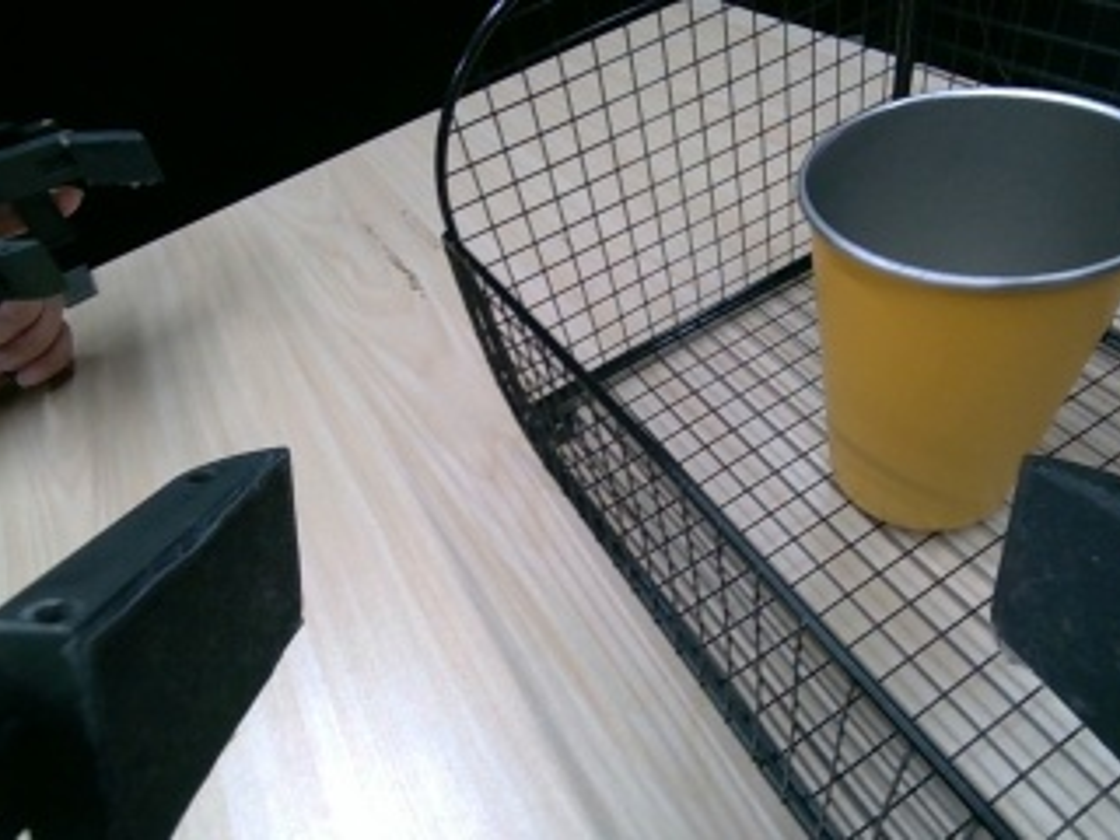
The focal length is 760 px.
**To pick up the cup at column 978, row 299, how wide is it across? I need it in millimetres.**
Approximately 81mm.

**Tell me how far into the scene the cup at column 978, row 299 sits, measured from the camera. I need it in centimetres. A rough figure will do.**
Around 16cm.

